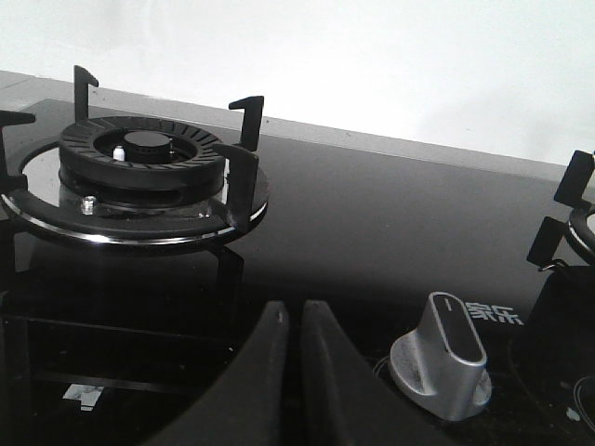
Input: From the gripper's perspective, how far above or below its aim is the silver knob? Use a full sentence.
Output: From the hand camera's perspective, the silver knob is offset from the gripper centerline by 4.0 cm down.
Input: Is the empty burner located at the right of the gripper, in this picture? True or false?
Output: false
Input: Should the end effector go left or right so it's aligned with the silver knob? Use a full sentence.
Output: The silver knob is positioned to the gripper's right.
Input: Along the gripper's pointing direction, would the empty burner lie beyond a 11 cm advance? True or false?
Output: true
